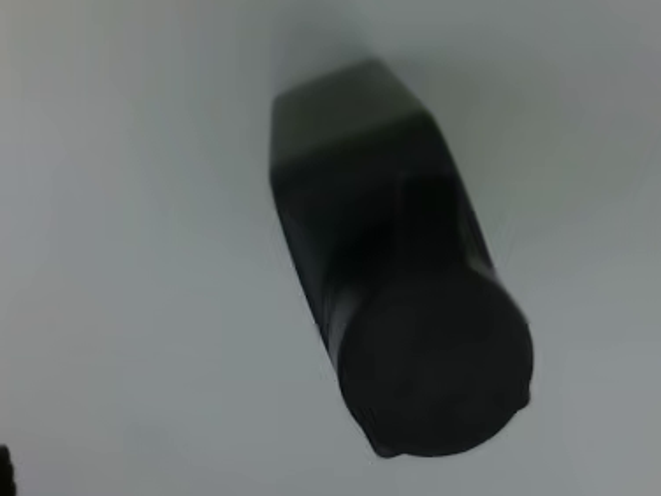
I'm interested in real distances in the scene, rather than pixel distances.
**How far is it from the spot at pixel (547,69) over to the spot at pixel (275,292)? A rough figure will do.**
99 millimetres

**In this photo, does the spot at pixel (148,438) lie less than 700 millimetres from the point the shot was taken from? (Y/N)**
Y

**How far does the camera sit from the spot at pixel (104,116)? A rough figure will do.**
286 millimetres

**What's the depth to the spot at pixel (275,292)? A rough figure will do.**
303 millimetres

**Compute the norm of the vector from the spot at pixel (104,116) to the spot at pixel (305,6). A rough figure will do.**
61 millimetres

